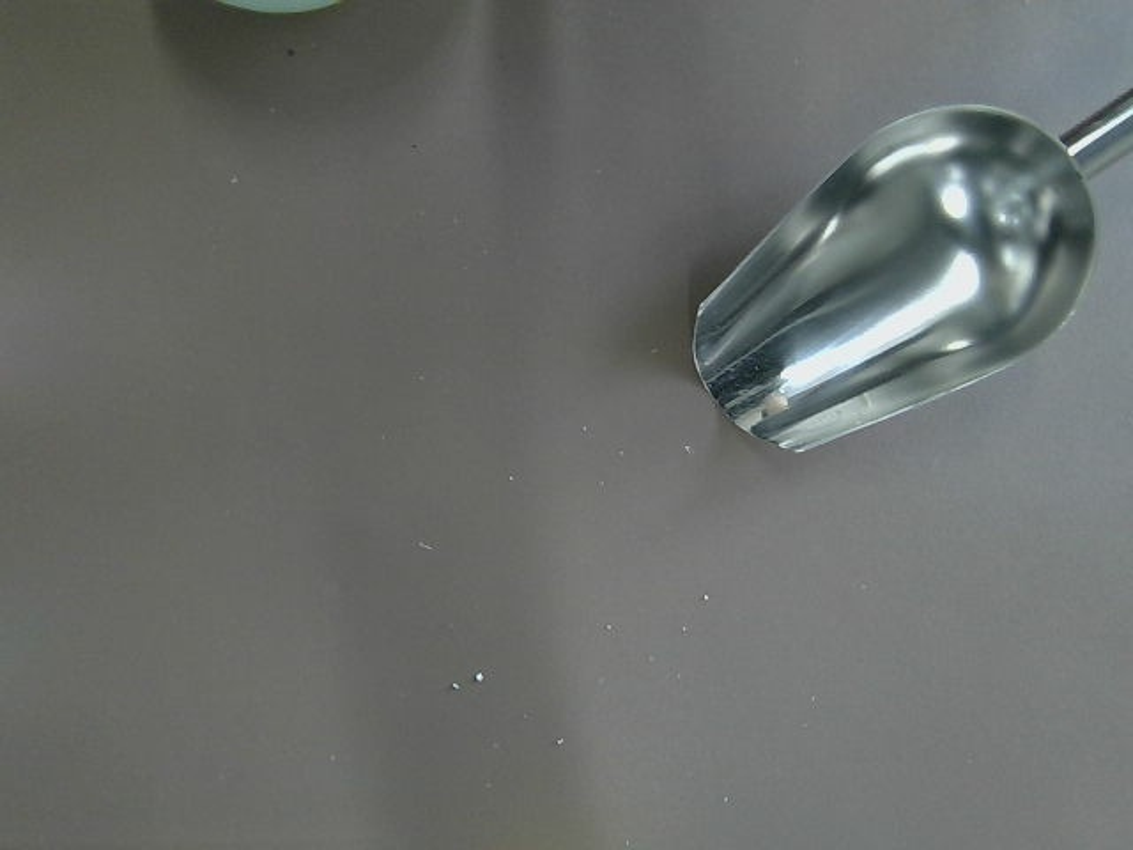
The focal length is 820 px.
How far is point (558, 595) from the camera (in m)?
0.347
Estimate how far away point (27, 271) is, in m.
0.351
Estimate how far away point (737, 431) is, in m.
0.340
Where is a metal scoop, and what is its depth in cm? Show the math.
Location: (939, 255)
Edge pixels: (874, 135), (978, 378)
Size in the image = sqrt((978 - 874)**2 + (378 - 135)**2) = 264 px
True size ~ 9.9 cm
Distance = focal length * true size / size in the image = 820 * 9.9 / 264 = 30.8 cm
